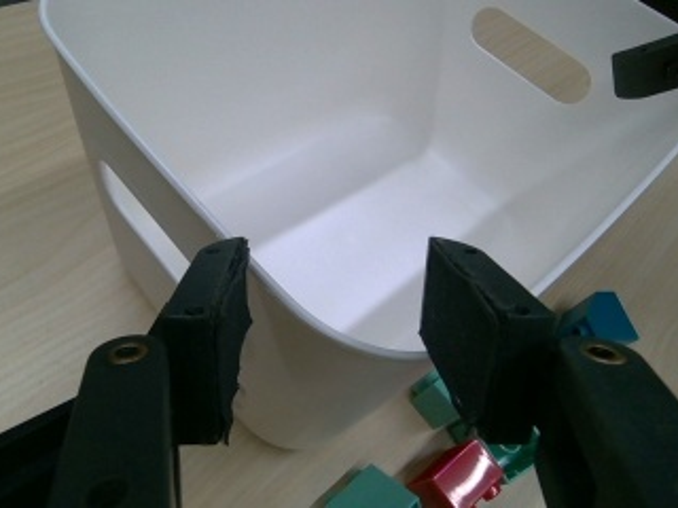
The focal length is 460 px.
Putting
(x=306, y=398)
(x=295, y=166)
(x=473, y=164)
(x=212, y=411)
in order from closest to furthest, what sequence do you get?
(x=212, y=411) → (x=306, y=398) → (x=295, y=166) → (x=473, y=164)

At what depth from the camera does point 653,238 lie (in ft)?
1.255

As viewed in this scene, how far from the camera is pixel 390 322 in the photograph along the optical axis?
272mm

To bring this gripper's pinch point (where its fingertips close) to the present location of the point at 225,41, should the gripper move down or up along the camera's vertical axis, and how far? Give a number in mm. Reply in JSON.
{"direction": "up", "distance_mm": 115}

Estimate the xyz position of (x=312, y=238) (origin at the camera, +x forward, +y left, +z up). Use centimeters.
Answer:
(29.3, 1.8, 1.0)

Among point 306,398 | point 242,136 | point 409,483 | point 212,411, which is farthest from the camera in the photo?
point 242,136

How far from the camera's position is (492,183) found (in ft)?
1.118

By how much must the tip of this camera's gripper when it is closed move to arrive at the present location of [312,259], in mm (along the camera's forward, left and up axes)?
(170, 16, 4)

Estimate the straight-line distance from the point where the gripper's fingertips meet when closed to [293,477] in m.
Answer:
0.146

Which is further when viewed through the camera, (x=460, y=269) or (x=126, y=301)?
(x=126, y=301)

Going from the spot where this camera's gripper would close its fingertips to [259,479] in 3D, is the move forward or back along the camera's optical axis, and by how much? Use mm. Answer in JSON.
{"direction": "forward", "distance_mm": 100}

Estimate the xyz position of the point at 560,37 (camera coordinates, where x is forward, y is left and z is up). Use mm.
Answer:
(270, -124, 123)

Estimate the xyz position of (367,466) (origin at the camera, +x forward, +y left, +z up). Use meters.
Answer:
(0.217, -0.013, -0.100)

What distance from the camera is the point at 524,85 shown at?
0.970 feet

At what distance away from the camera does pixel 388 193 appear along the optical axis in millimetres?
331

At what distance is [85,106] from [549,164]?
274 mm

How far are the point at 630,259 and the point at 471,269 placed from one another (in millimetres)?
335

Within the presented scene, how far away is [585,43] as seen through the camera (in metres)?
0.264

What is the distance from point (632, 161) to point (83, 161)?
322mm

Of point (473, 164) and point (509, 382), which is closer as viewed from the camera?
point (509, 382)

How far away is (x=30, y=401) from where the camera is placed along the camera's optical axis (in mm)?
205

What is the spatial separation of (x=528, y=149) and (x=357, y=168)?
0.373 feet

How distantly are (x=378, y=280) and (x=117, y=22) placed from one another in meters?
0.192

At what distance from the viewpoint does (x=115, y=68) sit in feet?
0.615

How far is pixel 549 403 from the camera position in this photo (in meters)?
0.076

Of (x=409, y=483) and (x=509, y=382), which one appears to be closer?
(x=509, y=382)

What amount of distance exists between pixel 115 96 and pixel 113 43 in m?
0.024
